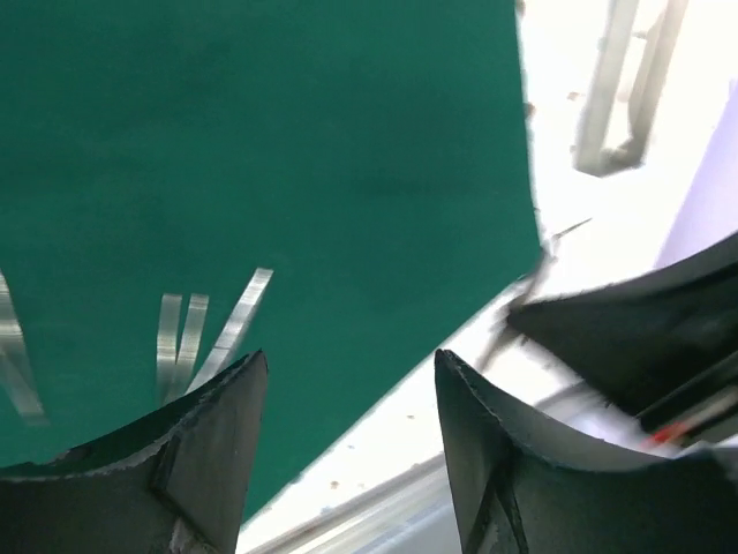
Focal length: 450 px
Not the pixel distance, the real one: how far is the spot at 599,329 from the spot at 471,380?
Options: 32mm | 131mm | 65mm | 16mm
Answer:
131mm
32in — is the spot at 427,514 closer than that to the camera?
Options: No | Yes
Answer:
Yes
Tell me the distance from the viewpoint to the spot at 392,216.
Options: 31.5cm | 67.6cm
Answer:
31.5cm
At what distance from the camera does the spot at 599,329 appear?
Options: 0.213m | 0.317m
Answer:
0.213m
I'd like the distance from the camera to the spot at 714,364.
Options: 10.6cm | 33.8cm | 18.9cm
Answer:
18.9cm
